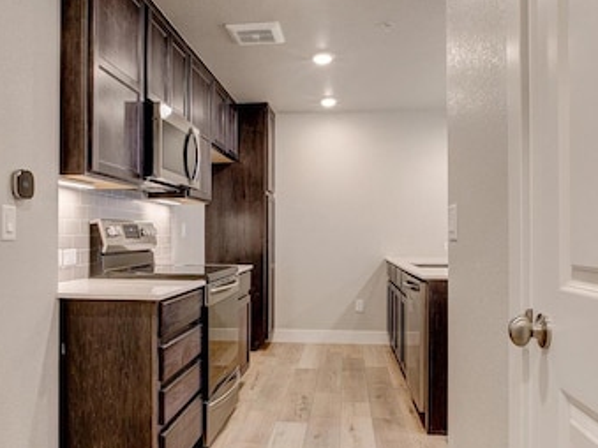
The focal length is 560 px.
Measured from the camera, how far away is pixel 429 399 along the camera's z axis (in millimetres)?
3165

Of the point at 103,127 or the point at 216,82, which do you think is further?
the point at 216,82

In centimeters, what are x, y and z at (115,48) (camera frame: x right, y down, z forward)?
(-83, -78, 248)

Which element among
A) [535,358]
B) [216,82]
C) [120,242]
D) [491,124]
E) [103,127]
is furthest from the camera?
[216,82]

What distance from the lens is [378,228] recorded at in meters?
5.83

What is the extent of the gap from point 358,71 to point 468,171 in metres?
2.86

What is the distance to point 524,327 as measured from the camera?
105 cm

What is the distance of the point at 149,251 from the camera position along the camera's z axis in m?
3.48

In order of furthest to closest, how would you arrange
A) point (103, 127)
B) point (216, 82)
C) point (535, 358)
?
1. point (216, 82)
2. point (103, 127)
3. point (535, 358)

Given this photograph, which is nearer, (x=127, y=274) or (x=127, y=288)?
(x=127, y=288)

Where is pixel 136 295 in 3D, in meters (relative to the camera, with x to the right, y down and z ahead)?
(-0.65, 0.28, 2.16)

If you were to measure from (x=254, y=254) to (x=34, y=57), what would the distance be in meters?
3.42

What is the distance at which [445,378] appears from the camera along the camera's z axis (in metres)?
3.17

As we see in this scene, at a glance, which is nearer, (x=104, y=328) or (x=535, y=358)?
(x=535, y=358)

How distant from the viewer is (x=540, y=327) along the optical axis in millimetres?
1037

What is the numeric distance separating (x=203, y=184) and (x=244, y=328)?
1093 mm

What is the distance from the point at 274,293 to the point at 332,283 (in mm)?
609

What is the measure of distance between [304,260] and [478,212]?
4.33 metres

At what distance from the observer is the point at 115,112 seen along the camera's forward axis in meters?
2.45

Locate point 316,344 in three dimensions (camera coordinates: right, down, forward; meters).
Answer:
(0.16, 1.23, 5.67)

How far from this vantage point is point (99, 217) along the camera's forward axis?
297 centimetres

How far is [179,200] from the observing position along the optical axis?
4.02 meters

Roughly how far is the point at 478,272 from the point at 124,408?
1.43 metres
